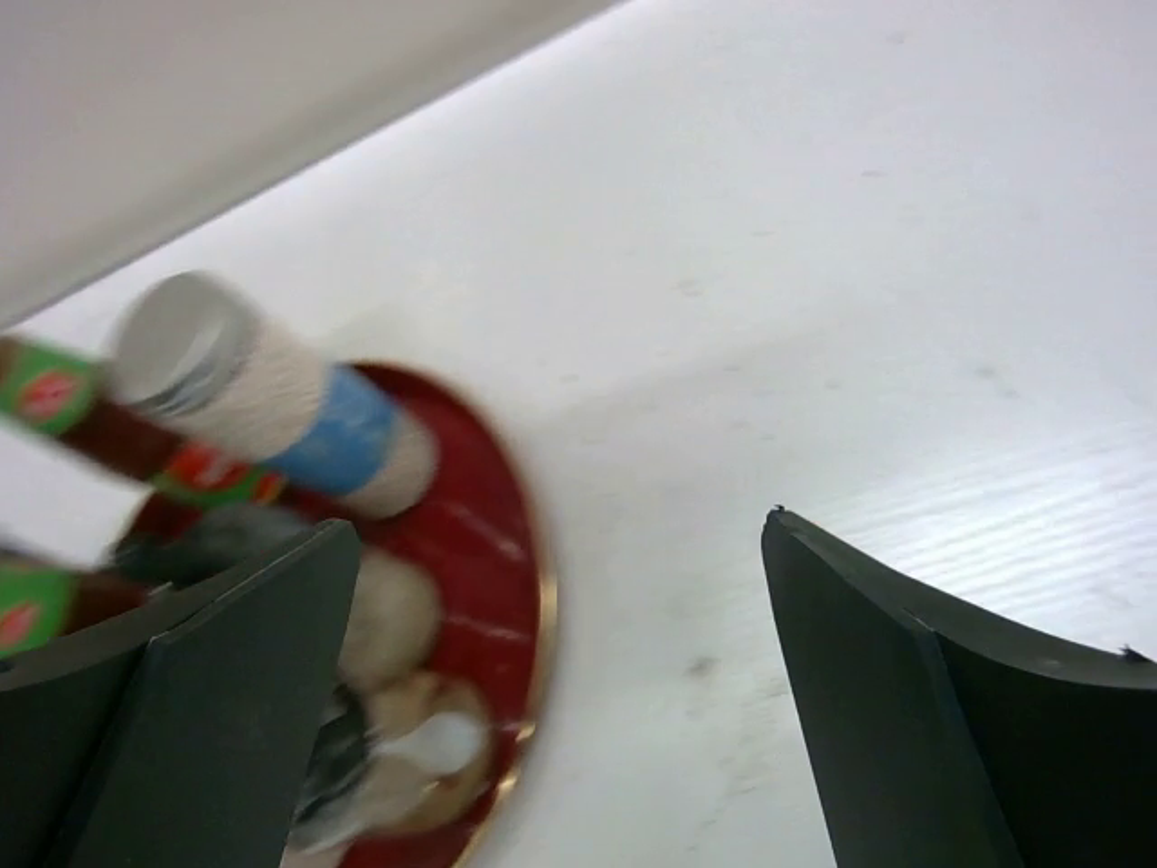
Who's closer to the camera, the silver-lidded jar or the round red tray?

The silver-lidded jar.

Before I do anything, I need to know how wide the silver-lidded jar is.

54 mm.

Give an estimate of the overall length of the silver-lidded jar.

154 mm.

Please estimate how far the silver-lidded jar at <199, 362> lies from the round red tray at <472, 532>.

153 mm.

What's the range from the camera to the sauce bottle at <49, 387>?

297 mm.

